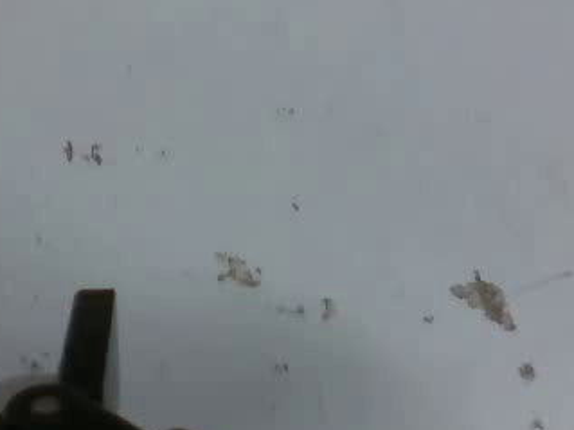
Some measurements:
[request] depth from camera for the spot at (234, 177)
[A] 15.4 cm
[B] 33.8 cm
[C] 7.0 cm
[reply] B
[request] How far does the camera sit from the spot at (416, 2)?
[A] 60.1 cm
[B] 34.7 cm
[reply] B
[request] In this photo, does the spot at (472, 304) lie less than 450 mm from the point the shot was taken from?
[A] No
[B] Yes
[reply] B
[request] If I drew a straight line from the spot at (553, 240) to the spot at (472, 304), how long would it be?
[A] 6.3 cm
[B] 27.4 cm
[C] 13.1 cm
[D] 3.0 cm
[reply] D
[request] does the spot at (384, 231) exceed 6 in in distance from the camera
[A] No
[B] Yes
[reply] B
